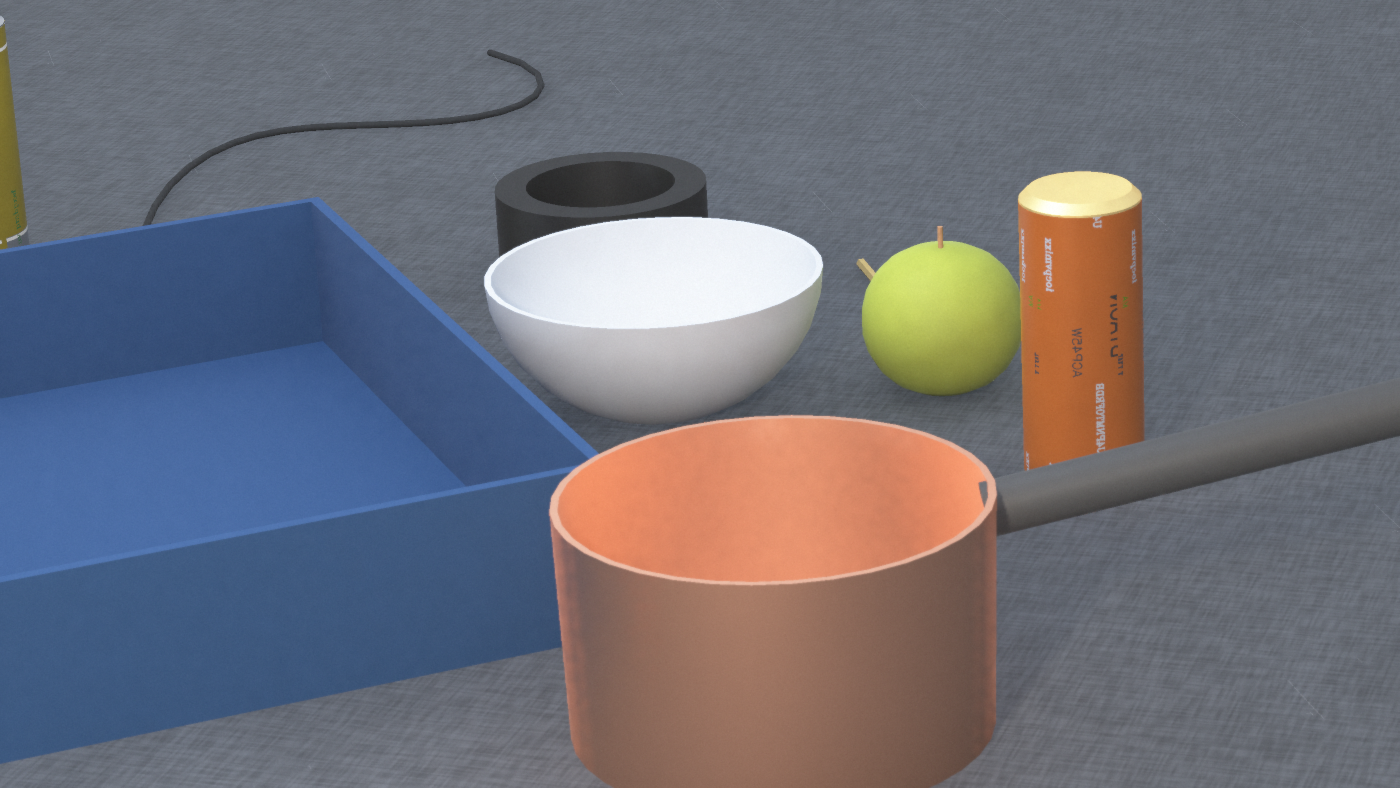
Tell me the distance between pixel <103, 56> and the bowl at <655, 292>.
Best guess: 67 centimeters.
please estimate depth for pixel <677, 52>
The depth is 250 centimeters.
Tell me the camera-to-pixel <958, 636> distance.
Estimated at 154 centimeters.
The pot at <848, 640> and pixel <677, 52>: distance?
About 103 centimeters, straight-line.
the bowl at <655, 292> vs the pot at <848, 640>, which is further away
That would be the bowl.
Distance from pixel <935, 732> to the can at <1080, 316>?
The distance is about 29 centimeters.
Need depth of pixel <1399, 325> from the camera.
The depth is 199 centimeters.
